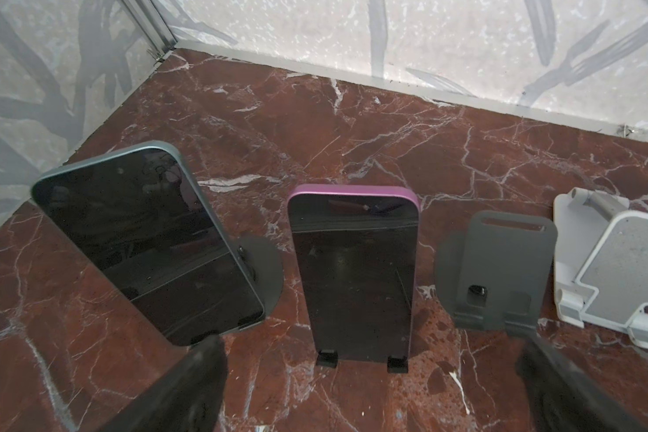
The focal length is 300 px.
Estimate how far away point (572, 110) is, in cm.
37.5
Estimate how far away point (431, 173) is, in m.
0.330
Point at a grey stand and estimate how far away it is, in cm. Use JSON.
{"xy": [495, 260], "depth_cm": 20.8}
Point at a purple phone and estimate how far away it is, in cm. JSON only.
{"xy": [355, 225], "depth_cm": 15.8}
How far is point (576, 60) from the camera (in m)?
0.331
